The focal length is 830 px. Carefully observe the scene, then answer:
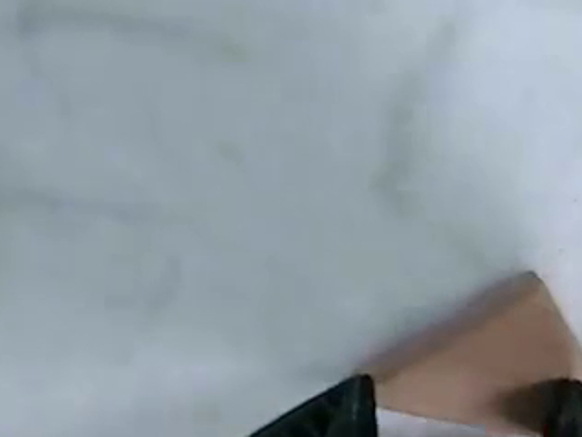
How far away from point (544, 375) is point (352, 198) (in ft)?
0.128

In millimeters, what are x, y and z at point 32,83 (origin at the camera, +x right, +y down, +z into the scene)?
(-34, -18, 118)

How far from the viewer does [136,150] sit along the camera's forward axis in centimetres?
11.8

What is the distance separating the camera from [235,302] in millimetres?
122

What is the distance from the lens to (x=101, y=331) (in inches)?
4.91

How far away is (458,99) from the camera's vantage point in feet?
0.371

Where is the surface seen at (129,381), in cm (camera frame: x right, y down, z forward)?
(-2.4, 2.4, 12.6)

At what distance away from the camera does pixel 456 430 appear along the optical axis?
0.127 meters

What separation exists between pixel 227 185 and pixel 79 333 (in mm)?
31

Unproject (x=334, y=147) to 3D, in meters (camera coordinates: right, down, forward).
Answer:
(0.006, -0.010, 0.116)

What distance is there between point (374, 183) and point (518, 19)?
0.097ft

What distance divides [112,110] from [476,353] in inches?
2.42

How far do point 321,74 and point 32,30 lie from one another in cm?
3.8

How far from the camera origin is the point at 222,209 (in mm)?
119

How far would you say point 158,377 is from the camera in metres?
0.126

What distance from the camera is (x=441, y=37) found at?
112mm

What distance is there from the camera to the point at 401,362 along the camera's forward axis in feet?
0.401
